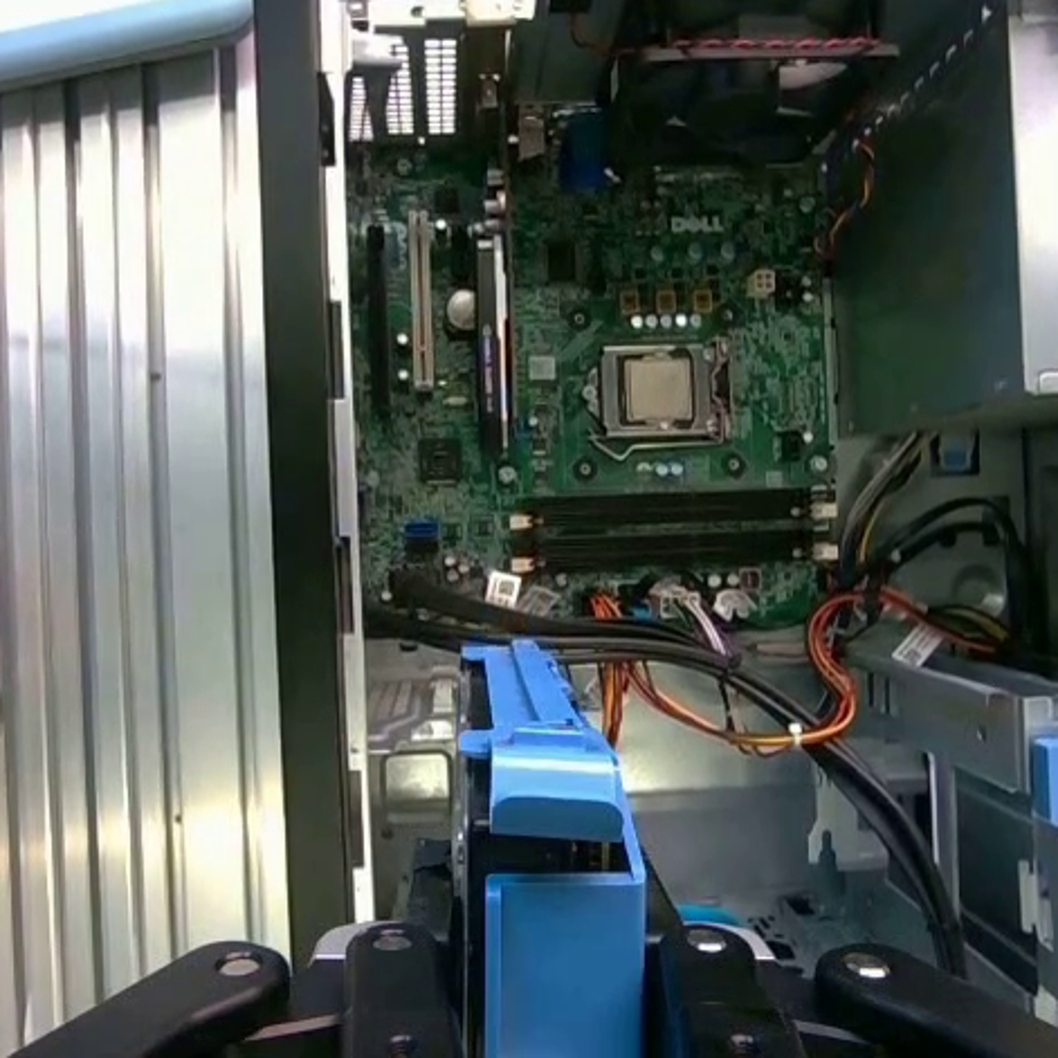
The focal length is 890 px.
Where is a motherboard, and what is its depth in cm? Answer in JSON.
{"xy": [591, 356], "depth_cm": 44.0}
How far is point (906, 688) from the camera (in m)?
0.379
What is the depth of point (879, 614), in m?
0.406
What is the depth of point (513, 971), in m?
0.109
